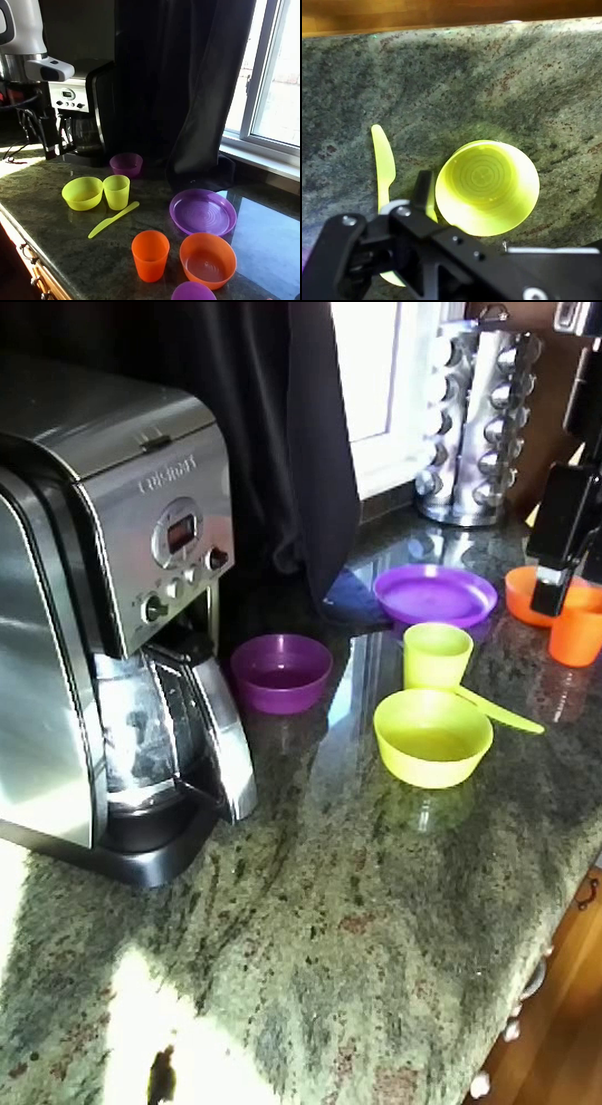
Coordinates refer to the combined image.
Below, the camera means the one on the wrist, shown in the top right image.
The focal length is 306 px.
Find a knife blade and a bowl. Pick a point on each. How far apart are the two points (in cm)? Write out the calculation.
Knife blade: at (382, 163), depth ≈ 37.8 cm
Bowl: at (487, 187), depth ≈ 39.8 cm
Offset in the image plane ≈ 13.5 cm
Depth offset = 39.8 − 37.8 = 2.0 cm
Straight-line distance = √(offset in the image plane² + depth offset²) = √(13.5² + 2.0²) = 13.6 cm
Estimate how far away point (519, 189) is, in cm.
38.8
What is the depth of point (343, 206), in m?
0.397
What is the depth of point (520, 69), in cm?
35.5
